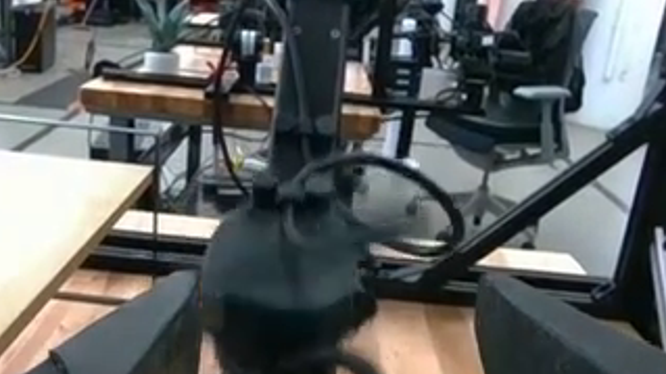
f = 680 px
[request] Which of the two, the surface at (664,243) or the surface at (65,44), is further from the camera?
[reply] surface at (65,44)
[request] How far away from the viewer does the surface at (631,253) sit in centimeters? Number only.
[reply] 73.1
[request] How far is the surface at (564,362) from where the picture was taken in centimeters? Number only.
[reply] 8.2
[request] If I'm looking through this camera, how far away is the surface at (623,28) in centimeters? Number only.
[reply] 436.1
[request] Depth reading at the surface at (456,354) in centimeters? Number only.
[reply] 64.9
